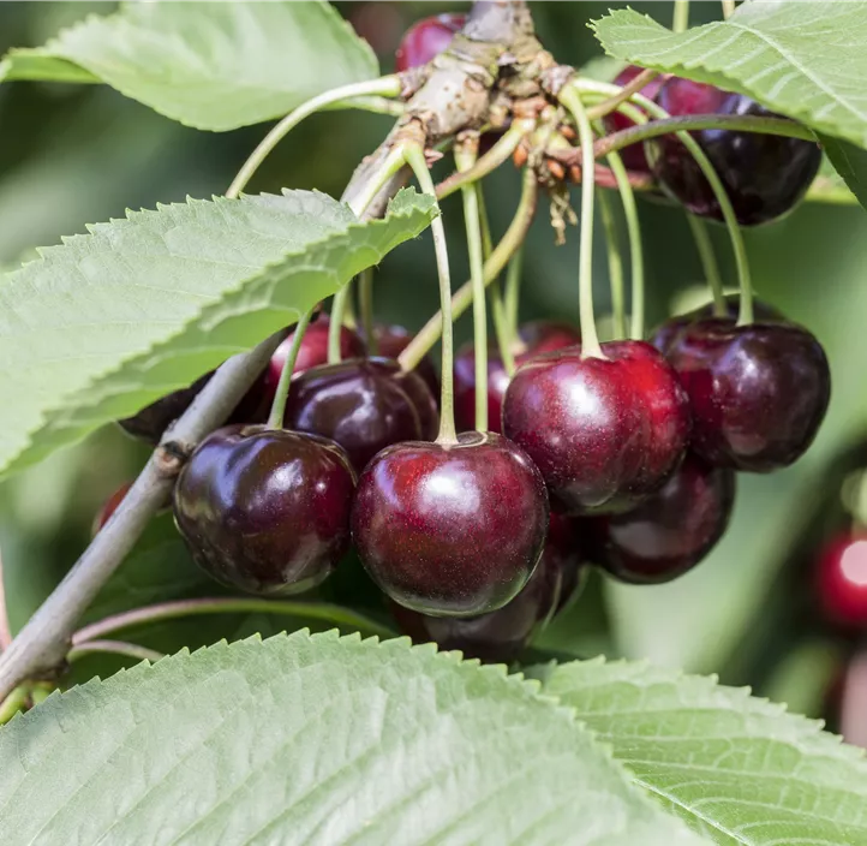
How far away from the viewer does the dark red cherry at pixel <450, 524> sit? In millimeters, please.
Its depth is about 209 mm.
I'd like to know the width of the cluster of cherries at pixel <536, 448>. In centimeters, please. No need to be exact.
9 cm
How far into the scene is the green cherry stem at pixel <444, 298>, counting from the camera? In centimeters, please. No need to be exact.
It's 22 cm away.
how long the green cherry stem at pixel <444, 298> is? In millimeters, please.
Best guess, 39 mm.
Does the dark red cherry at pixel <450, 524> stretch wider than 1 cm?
Yes
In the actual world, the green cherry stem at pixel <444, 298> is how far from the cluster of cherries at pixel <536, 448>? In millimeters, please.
It comes to 23 mm.
